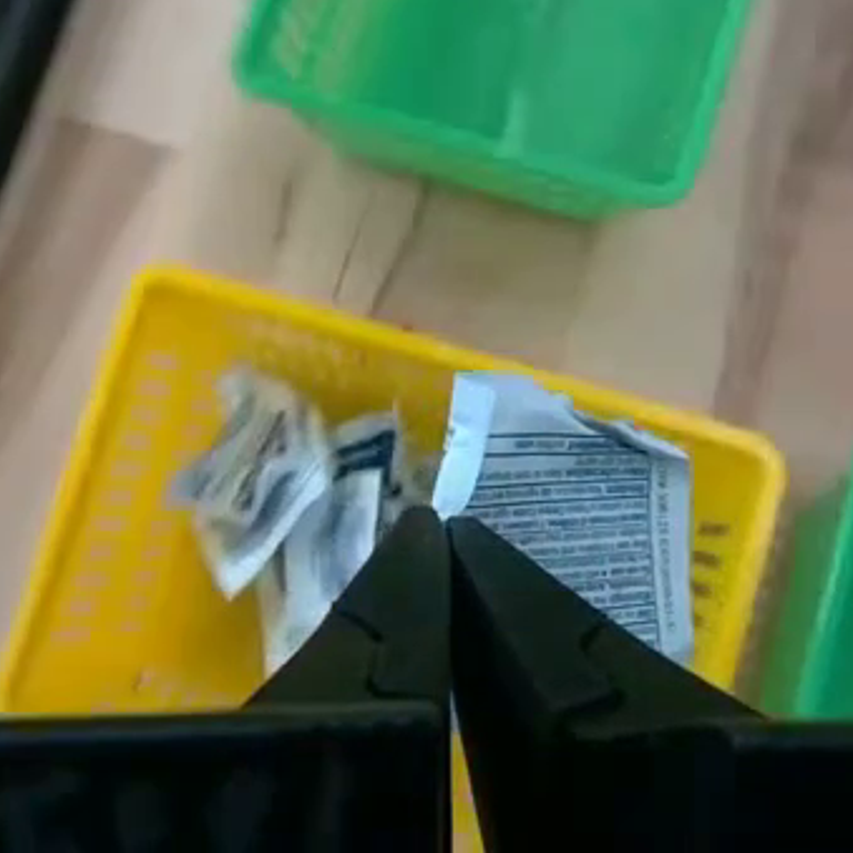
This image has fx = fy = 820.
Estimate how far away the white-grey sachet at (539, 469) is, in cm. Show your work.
Physical span ≈ 4.5 cm
Endpoints: (450, 414), (687, 561)
Span in pixels = sqrt((687 - 450)^2 + (561 - 414)^2) = 279 px
Depth = focal length * physical span / span in pixels = 820 * 4.5 / 279 = 13.2 cm
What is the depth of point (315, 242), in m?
0.250
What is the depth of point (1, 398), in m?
0.254
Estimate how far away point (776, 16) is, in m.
0.244
